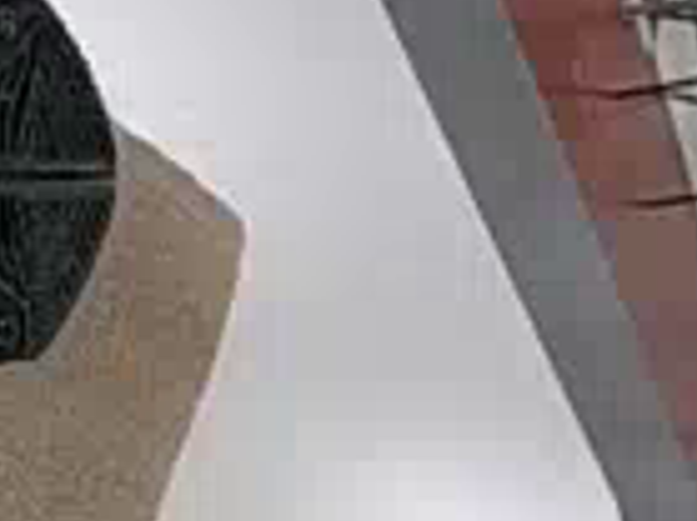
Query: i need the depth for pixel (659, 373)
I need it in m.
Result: Approximately 3.90 metres.
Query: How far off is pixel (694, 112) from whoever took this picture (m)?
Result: Approximately 4.34 metres.
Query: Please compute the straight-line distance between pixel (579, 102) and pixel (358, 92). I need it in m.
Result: Approximately 2.76 metres.
